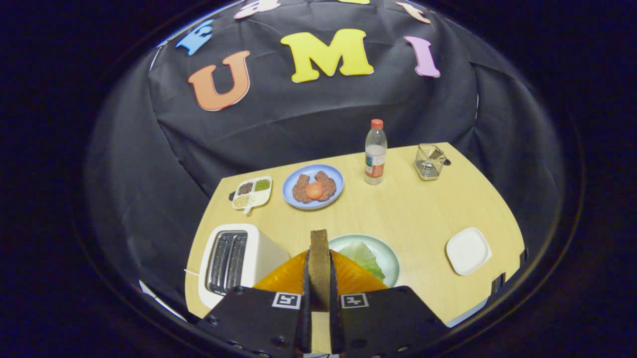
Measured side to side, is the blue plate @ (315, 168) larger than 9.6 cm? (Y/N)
Y
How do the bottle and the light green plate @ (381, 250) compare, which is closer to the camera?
the light green plate
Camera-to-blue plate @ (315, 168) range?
60.0 cm
